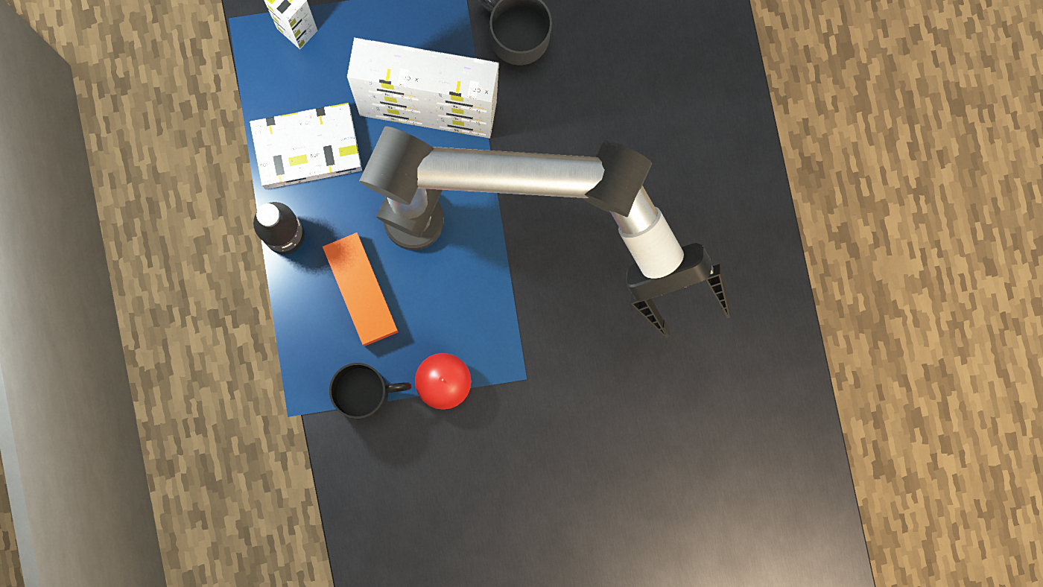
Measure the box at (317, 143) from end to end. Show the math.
True size ≈ 14.7 cm
Opposite edges: (256, 155), (355, 136)
Apparent size = √((355 - 256)² + (155 - 136)²) = 101 px
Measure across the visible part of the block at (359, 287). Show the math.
True size ≈ 15.8 cm
Opposite edges: (339, 239), (380, 339)
Apparent size = √((380 - 339)² + (339 - 239)²) = 108 px
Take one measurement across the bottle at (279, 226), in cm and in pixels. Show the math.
True size ≈ 5.8 cm
Opposite edges: (264, 242), (293, 213)
Apparent size = √((293 - 264)² + (242 - 213)²) = 41 px
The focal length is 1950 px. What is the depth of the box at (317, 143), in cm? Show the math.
Depth = focal length × true size / apparent size = 1950 × 14.7 / 101 = 283.8 cm
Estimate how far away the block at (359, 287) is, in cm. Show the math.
Depth = focal length × true size / apparent size = 1950 × 15.8 / 108 = 285.3 cm
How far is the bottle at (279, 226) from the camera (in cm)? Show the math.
Depth = focal length × true size / apparent size = 1950 × 5.8 / 41 = 275.9 cm
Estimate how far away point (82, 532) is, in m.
2.890
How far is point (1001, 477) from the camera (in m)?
3.588
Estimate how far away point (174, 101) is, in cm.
361.3
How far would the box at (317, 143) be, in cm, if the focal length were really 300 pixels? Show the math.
Depth = focal length × true size / apparent size = 300 × 14.7 / 101 = 43.7 cm
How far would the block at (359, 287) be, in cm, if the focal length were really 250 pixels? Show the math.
Depth = focal length × true size / apparent size = 250 × 15.8 / 108 = 36.6 cm
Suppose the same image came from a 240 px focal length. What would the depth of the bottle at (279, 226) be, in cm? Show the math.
Depth = focal length × true size / apparent size = 240 × 5.8 / 41 = 34.0 cm
